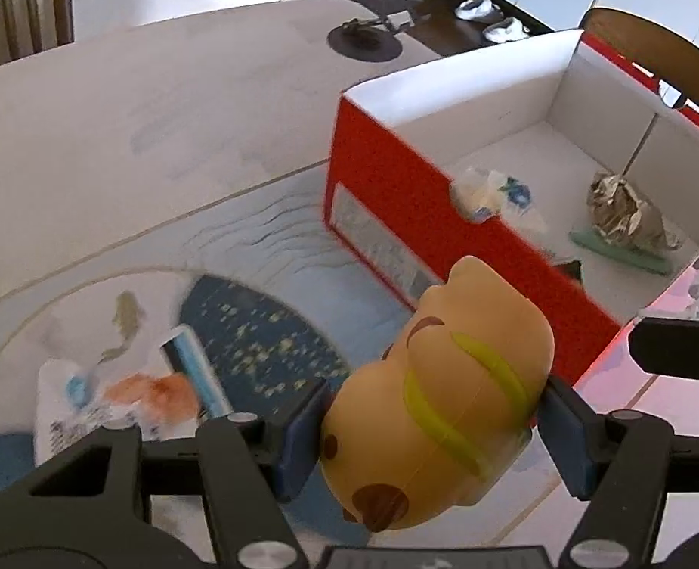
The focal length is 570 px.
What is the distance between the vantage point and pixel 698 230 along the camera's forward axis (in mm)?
436

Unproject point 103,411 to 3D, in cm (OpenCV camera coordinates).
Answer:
(-13.2, 6.7, 27.7)

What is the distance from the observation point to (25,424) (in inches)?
11.01

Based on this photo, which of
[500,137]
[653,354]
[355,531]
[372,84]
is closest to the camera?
[653,354]

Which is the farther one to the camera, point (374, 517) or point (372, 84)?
point (372, 84)

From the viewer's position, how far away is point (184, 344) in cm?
30.0

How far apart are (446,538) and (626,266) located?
0.866 ft

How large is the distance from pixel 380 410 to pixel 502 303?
1.57 inches

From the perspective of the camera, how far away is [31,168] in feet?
1.299

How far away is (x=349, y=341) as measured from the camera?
1.135ft

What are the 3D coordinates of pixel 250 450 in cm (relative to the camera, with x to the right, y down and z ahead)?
(-1.9, 3.1, 10.2)

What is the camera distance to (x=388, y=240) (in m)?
0.349

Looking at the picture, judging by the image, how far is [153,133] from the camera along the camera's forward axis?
1.440 ft

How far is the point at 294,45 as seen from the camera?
55.2 centimetres

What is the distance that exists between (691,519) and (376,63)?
1.625ft

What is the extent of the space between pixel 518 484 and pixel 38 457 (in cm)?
26.4

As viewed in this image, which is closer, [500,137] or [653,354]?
[653,354]
